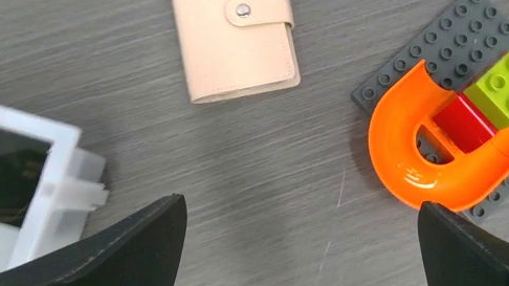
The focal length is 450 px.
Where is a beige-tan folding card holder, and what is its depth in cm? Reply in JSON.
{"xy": [234, 20], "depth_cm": 31.3}
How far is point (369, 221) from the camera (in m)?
0.32
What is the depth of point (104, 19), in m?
0.33
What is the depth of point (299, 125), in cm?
32.6
